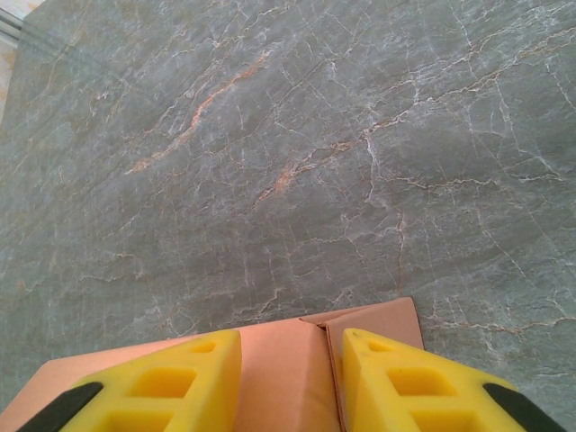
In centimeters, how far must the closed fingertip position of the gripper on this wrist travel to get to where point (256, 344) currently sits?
1.2

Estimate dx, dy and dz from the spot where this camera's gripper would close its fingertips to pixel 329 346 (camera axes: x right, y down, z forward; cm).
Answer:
(1.0, 0.1, 0.1)

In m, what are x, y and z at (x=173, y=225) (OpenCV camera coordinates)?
(-0.097, 0.010, 0.289)

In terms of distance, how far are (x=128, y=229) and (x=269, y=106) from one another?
0.574 ft

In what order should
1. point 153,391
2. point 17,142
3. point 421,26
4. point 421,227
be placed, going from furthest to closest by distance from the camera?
point 17,142 → point 421,26 → point 421,227 → point 153,391

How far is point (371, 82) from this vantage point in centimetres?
21.6

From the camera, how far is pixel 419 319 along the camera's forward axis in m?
0.177

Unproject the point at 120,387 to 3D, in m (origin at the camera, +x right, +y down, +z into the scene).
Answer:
(-0.031, 0.031, 0.063)

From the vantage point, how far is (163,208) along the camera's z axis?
0.300 meters

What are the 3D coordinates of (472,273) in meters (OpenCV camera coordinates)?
(0.087, 0.029, 0.168)

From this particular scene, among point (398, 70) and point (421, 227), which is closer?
point (421, 227)

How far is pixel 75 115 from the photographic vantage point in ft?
1.376

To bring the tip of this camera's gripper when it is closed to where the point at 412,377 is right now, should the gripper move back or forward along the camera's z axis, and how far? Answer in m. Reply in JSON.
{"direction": "back", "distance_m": 0.022}

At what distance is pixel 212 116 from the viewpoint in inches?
11.33

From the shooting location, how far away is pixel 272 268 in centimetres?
23.0

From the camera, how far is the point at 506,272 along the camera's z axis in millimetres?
161

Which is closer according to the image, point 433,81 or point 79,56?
point 433,81

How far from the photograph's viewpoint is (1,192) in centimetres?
50.1

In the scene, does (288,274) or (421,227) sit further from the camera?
(288,274)

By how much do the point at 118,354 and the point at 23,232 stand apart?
410 mm

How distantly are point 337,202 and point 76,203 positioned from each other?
0.310 metres

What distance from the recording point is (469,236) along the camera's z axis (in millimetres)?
172

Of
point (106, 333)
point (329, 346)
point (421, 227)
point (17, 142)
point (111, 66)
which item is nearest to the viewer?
point (329, 346)

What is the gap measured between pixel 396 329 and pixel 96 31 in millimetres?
489

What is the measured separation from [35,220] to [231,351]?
1.512 ft

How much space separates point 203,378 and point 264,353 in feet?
0.107

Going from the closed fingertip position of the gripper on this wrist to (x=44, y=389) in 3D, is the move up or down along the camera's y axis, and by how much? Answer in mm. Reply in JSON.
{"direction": "down", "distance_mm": 37}
